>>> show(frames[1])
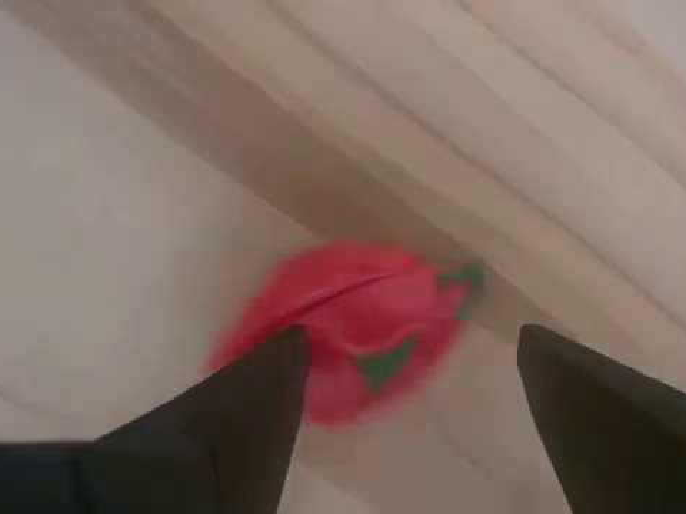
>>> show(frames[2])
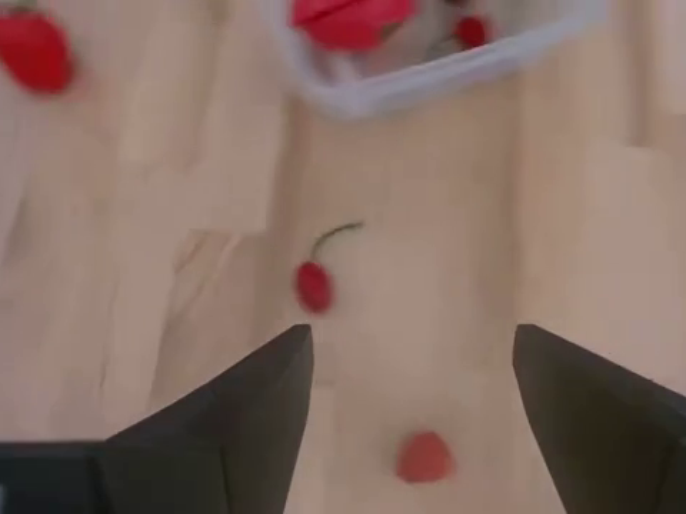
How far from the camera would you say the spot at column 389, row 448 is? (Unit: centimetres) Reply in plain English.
The camera is 23.2 cm from the spot at column 389, row 448.
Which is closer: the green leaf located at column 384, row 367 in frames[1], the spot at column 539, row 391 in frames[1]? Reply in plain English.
The spot at column 539, row 391 in frames[1] sits closer.
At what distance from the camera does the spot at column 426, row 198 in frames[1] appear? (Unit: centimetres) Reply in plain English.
It's 16.3 cm away.
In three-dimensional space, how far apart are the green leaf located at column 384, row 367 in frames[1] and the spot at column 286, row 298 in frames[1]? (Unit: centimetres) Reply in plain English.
~3.6 cm
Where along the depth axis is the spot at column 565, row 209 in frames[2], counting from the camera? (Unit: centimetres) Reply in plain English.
26.0 cm from the camera.
